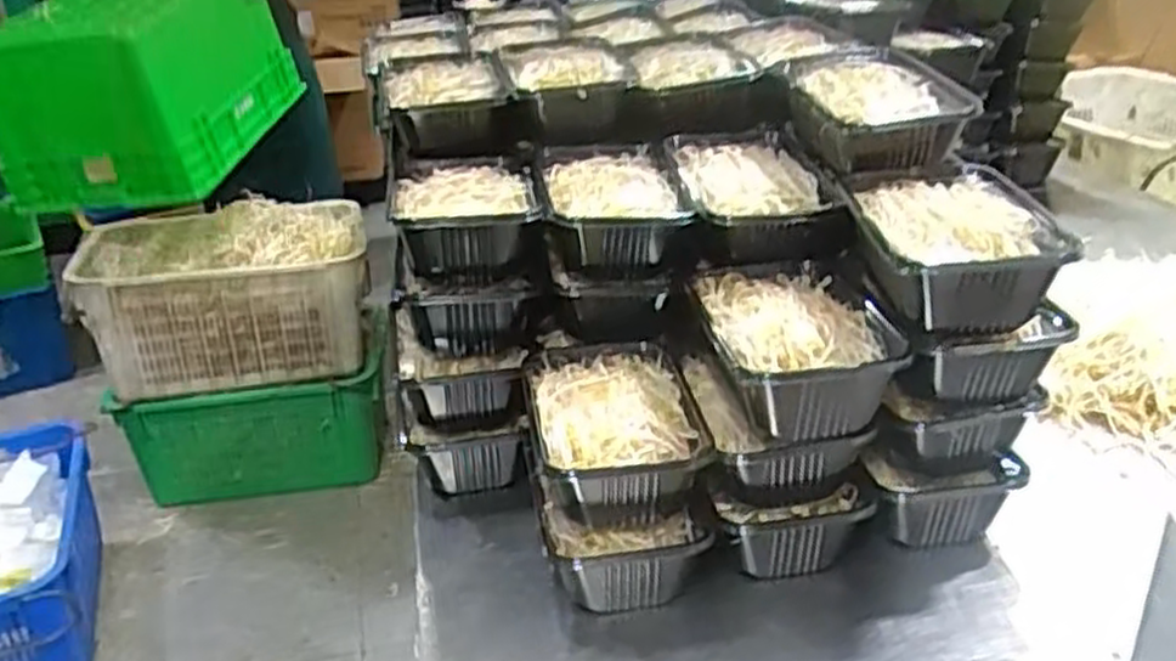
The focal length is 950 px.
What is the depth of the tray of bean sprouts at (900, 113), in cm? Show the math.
Endpoints: (791, 122), (981, 101)
Physical size ~ 16.0 cm
Size in pixels = sqrt((981 - 791)**2 + (122 - 101)**2) = 191 px
Distance from the camera = focal length * physical size / size in pixels = 950 * 16.0 / 191 = 79.6 cm
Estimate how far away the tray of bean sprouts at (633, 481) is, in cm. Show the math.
Endpoints: (530, 438), (712, 439)
Physical size ~ 13.8 cm
Size in pixels = sqrt((712 - 530)**2 + (439 - 438)**2) = 182 px
Distance from the camera = focal length * physical size / size in pixels = 950 * 13.8 / 182 = 72.0 cm
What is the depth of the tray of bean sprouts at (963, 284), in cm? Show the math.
Endpoints: (858, 246), (1082, 246)
Physical size ~ 16.1 cm
Size in pixels = 1082 - 858 = 224 px
Distance from the camera = focal length * physical size / size in pixels = 950 * 16.1 / 224 = 68.3 cm
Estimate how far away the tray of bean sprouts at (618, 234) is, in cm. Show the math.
Endpoints: (545, 213), (696, 213)
Physical size ~ 13.0 cm
Size in pixels = 696 - 545 = 151 px
Distance from the camera = focal length * physical size / size in pixels = 950 * 13.0 / 151 = 81.8 cm
